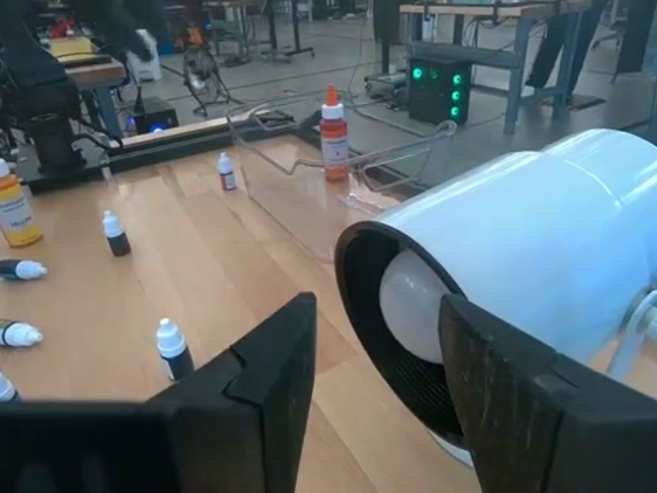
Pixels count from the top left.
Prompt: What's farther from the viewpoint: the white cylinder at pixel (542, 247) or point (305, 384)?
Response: the white cylinder at pixel (542, 247)

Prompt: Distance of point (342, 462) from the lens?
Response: 24.0 cm

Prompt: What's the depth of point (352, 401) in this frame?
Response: 27.5 cm

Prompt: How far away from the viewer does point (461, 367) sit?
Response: 9.0 cm

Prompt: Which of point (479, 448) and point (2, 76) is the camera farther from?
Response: point (2, 76)

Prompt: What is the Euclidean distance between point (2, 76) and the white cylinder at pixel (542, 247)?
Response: 68.8 cm

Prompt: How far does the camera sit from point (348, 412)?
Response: 26.8 cm

